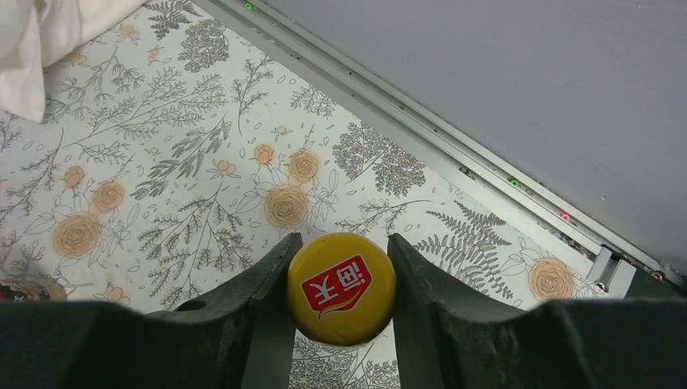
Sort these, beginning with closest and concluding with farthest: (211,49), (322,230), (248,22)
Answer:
(322,230)
(211,49)
(248,22)

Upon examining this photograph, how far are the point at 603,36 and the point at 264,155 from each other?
273mm

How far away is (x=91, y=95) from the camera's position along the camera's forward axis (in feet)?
1.125

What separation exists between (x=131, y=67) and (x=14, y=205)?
0.165m

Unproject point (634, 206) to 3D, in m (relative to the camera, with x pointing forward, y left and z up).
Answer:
(0.321, -0.267, -0.007)

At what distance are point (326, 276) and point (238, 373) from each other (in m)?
0.042

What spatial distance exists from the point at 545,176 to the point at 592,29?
6.64 inches

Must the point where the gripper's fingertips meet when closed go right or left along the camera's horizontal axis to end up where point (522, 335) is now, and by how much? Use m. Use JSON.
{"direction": "right", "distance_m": 0.020}

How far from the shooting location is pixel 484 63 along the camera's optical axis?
11.88 inches

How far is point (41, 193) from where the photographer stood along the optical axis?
31.1 centimetres

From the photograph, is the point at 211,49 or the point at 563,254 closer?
the point at 563,254

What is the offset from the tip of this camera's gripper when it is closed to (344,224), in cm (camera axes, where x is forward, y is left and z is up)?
(16.0, 0.1, -0.4)

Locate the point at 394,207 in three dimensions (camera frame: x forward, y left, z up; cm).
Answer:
(31.5, -4.3, -0.8)

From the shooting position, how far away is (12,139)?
1.071 feet

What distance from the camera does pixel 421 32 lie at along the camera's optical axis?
31.7 centimetres

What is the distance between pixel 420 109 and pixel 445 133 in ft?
0.130

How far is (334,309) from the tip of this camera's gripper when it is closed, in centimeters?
5.4

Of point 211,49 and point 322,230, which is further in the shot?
point 211,49

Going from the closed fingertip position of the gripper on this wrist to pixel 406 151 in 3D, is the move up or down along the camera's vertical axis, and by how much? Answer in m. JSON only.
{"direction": "up", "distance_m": 0.062}

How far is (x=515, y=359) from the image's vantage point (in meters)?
0.040

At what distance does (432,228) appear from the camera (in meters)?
0.311

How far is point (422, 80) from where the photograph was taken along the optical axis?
0.367 metres

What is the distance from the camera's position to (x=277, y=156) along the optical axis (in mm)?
328

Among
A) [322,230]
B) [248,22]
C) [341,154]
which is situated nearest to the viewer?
[322,230]

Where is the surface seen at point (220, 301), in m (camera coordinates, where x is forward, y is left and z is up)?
(0.076, 0.028, -0.023)

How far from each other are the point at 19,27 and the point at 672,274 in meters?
0.648
